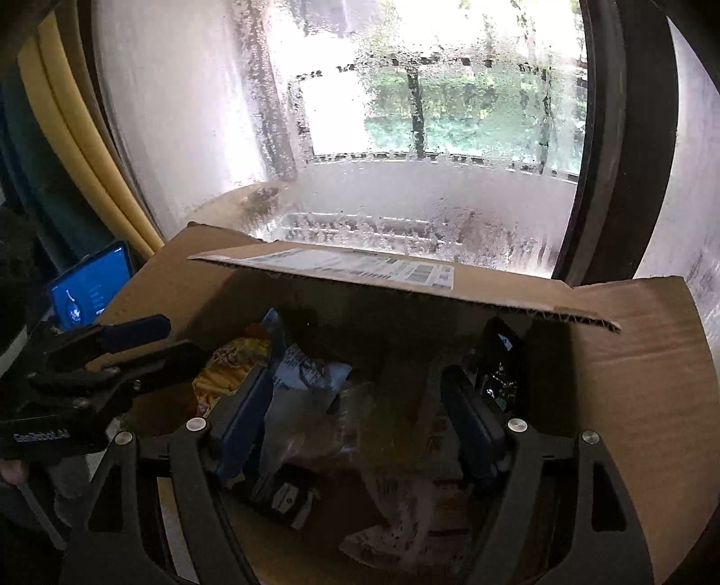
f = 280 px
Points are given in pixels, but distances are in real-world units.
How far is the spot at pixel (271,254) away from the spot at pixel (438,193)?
175 mm

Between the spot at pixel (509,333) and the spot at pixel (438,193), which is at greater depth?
the spot at pixel (438,193)

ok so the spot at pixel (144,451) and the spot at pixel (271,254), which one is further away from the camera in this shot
the spot at pixel (271,254)

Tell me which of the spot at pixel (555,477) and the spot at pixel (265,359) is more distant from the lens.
the spot at pixel (265,359)

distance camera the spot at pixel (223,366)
192 mm

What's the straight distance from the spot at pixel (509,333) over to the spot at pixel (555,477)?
182 mm

